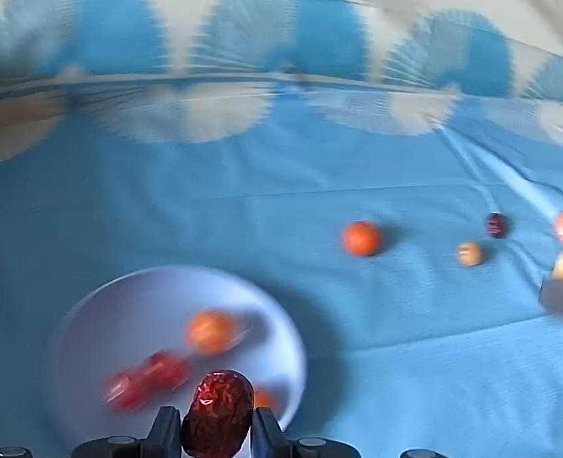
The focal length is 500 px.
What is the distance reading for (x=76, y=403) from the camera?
33.1cm

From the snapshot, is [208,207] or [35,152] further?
[35,152]

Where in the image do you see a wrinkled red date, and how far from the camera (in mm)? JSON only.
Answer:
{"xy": [218, 415], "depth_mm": 131}

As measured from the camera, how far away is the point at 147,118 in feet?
2.139

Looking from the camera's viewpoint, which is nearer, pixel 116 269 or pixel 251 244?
pixel 116 269

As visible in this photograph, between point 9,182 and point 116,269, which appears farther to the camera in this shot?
point 9,182

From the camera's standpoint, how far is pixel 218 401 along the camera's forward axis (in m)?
0.133

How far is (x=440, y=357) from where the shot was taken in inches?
16.82

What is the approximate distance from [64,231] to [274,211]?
0.738 ft

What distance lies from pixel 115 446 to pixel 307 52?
68.8 cm

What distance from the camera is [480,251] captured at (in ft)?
1.768

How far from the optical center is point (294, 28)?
0.680m

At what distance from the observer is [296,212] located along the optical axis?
21.60 inches

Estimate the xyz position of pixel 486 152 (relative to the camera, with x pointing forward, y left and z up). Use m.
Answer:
(0.687, -0.301, 0.118)

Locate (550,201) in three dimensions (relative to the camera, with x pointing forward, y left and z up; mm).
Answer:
(622, -373, 49)

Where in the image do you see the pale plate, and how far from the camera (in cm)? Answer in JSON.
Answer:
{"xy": [126, 313], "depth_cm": 40.8}

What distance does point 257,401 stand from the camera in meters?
0.359

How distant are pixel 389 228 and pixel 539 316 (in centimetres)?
19.1

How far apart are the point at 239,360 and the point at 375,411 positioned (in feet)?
0.391
